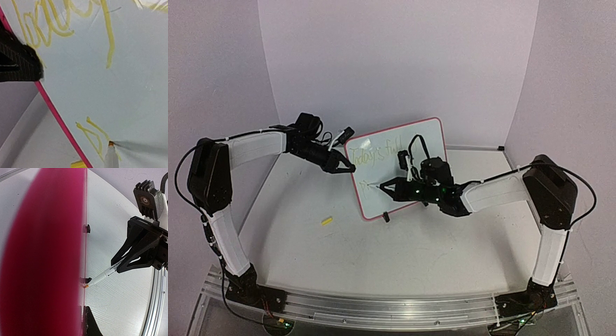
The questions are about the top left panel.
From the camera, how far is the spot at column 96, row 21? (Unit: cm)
The spot at column 96, row 21 sits about 10.6 cm away.
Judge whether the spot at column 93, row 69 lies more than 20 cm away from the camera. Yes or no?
No.
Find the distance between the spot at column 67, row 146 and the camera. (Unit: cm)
The spot at column 67, row 146 sits about 38.6 cm away.
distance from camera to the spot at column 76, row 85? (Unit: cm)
Maybe 13.8 cm.
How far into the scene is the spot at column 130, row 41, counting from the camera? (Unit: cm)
Around 10.0 cm.
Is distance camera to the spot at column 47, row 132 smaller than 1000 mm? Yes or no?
Yes.
